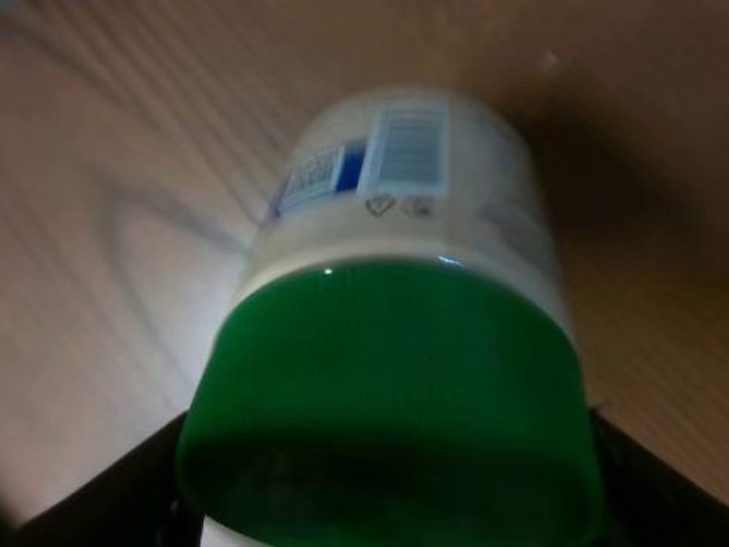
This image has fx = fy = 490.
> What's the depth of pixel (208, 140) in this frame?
approximately 8.3 inches
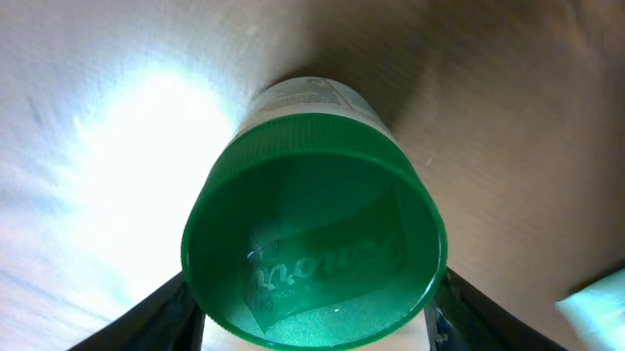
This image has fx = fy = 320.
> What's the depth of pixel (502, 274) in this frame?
approximately 7.9 inches
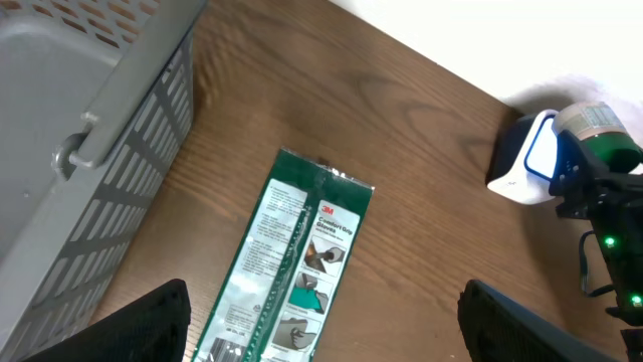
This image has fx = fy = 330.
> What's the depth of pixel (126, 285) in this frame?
approximately 14.6 inches
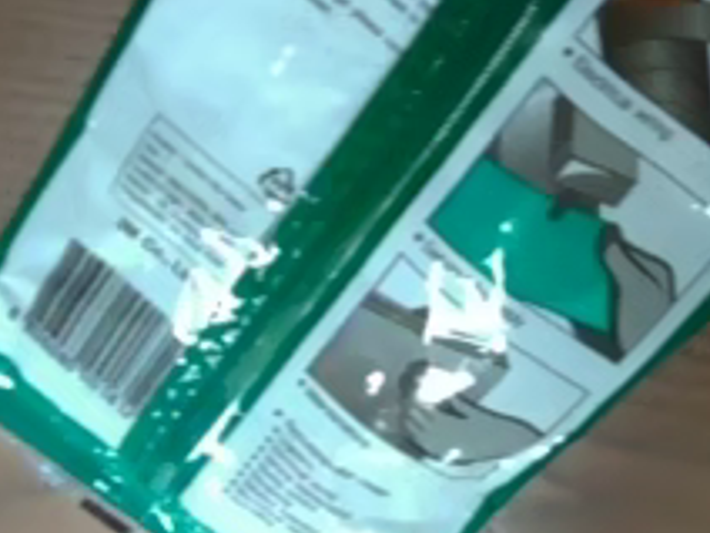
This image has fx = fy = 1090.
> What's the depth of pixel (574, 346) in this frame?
approximately 8.8 inches
